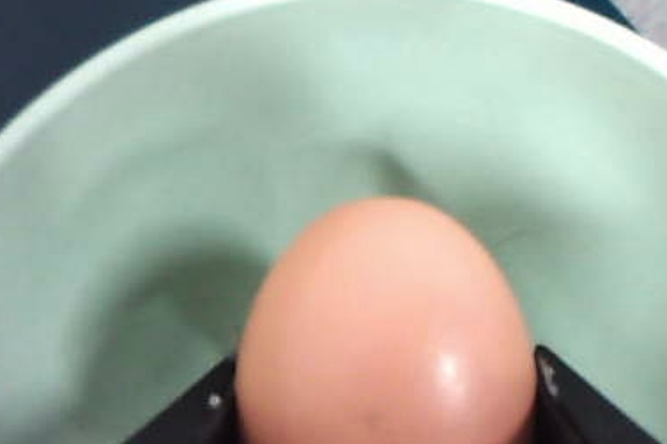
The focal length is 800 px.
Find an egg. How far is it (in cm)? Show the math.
Location: (384, 382)
Opposite edges: (237, 403), (533, 403)
Span in pixels = 533 − 237 = 296 px
Physical span ≈ 3.9 cm
Depth = focal length × physical span / span in pixels = 800 × 3.9 / 296 = 10.5 cm
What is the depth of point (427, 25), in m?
0.120
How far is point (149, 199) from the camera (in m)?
0.131
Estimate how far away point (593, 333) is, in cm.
15.1
